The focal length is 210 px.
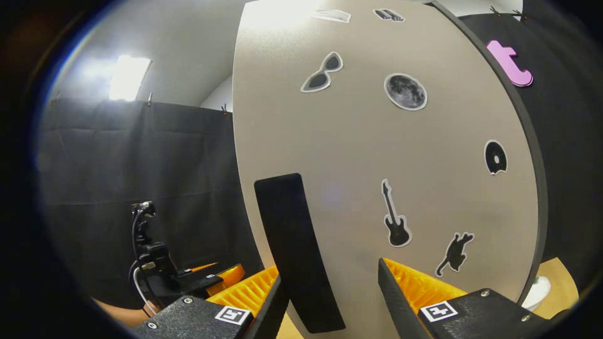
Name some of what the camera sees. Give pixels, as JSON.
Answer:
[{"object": "guitar", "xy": [392, 221]}, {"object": "cabinet door", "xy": [369, 148]}]

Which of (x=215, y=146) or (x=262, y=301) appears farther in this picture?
(x=215, y=146)

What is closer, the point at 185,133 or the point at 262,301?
the point at 262,301

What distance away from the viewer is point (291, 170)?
0.460 ft

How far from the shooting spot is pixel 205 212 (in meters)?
1.16

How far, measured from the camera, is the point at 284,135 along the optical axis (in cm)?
14.5

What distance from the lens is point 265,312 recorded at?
7.5 cm

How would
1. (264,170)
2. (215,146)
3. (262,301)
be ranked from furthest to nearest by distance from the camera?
(215,146)
(264,170)
(262,301)

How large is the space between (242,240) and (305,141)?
1046 millimetres

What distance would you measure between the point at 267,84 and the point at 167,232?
1180 millimetres

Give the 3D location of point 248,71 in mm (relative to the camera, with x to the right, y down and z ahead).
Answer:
(-51, -99, 160)

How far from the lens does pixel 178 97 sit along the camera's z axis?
1.90 metres

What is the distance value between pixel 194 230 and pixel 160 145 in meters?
0.60

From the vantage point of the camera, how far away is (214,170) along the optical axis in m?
1.24

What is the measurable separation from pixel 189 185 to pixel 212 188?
169 millimetres

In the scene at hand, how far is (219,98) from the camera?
1935 mm

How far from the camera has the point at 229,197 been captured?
1.13 m

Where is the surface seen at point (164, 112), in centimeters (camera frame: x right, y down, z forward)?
(-77.2, -34.8, 88.9)
